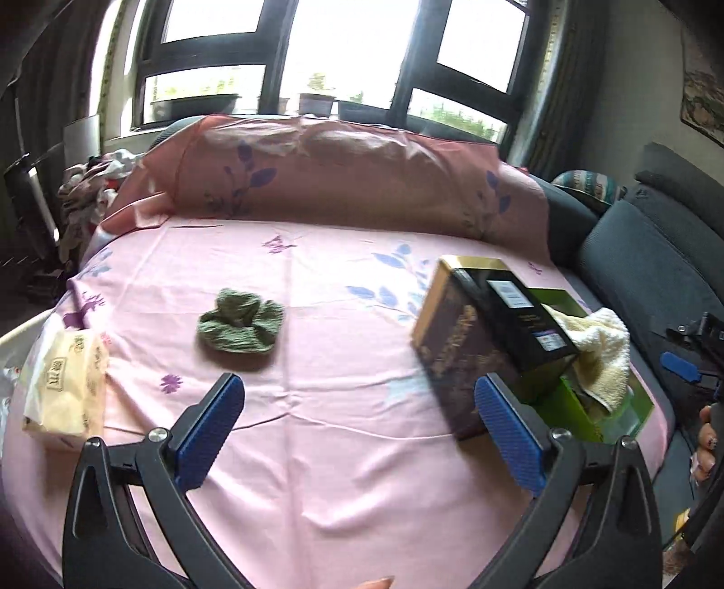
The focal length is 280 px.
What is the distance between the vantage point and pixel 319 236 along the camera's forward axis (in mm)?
495

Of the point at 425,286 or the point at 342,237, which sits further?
the point at 342,237

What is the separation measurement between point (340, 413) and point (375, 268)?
0.847 ft

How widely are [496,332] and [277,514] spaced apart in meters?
0.221

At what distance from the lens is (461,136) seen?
122.9 centimetres

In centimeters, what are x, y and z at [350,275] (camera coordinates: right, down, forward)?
(-1.9, -3.1, 41.9)

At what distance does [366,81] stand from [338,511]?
1.422 m

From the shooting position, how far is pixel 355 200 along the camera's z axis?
56.4 centimetres

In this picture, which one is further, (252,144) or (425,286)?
(252,144)

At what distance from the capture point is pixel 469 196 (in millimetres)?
613

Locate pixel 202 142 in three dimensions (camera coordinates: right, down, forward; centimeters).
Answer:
(-34.3, -32.9, 45.8)

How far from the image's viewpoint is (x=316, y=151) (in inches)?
20.50

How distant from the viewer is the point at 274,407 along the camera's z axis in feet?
0.769

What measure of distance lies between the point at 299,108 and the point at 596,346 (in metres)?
1.369

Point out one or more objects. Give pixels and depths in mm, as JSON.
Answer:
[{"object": "crumpled olive-green knitted scrunchie", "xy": [239, 327], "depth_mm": 282}]

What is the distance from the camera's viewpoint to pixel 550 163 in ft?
3.338

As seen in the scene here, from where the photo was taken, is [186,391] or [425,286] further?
[425,286]

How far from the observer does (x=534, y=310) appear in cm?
21.9
